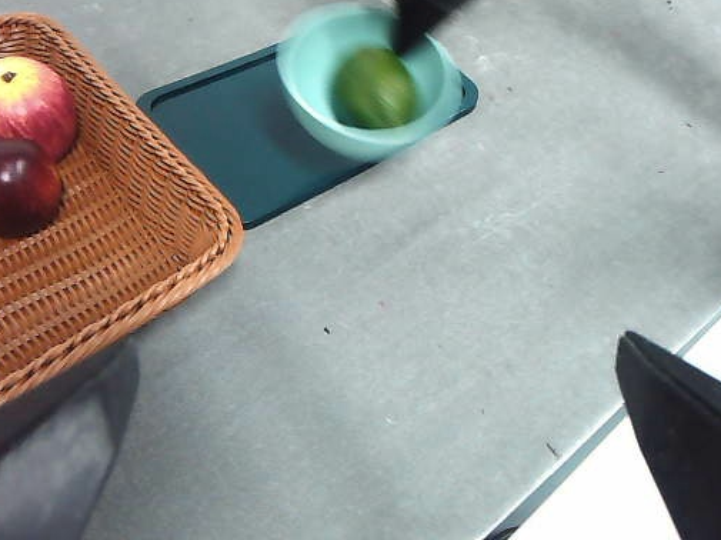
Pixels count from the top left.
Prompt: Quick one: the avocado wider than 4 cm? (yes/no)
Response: Yes.

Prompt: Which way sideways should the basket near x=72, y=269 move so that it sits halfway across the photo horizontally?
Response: Right.

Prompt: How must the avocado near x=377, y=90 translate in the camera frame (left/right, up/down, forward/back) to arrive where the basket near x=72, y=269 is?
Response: Left: 20.1 cm, down: 13.1 cm, back: 7.5 cm.

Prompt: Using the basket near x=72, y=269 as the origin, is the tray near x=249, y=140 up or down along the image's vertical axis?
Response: Up.

